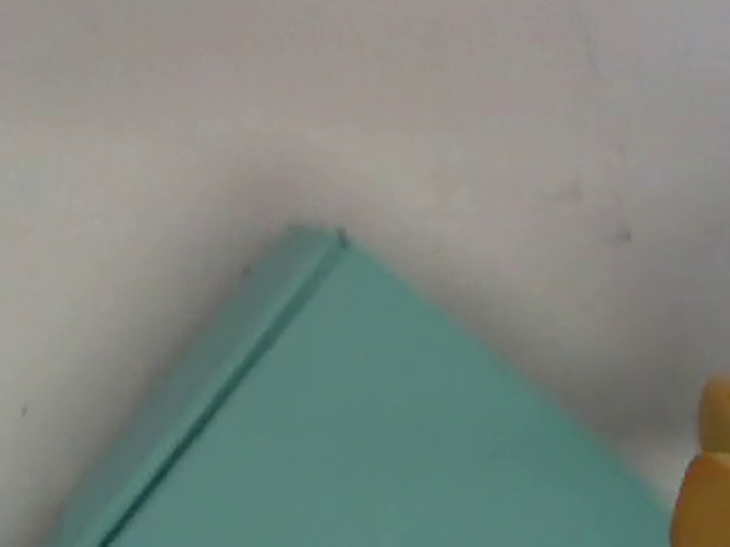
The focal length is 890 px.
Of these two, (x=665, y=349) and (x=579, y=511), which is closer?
(x=579, y=511)

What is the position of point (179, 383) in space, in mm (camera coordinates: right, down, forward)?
(-50, 29, 239)

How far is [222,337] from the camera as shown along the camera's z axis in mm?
237

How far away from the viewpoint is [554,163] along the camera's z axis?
0.977 ft

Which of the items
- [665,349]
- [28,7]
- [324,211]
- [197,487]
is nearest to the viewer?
[197,487]

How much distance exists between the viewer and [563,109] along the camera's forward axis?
299 millimetres

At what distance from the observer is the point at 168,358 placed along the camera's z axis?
0.253 m

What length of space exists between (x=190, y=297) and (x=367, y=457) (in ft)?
0.231

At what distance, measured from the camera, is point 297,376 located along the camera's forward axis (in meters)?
0.217

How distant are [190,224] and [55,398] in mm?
62

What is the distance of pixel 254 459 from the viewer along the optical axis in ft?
0.696

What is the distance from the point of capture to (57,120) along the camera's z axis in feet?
0.789

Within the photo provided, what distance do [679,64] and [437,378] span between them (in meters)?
0.156

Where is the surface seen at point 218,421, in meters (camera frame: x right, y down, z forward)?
(-0.035, 0.034, 0.209)

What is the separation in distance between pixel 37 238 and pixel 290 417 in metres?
0.088

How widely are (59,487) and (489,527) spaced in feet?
0.373

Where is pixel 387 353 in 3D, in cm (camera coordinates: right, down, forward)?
(0.5, 1.9, 22.6)

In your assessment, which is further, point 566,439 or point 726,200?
point 726,200

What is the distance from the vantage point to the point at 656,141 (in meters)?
0.311

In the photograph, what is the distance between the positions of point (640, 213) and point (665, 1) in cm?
7.4

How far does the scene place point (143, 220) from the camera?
0.819 feet

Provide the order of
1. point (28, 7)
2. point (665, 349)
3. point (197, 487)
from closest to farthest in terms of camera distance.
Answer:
point (197, 487) < point (28, 7) < point (665, 349)

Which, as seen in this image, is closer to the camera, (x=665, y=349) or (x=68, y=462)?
(x=68, y=462)
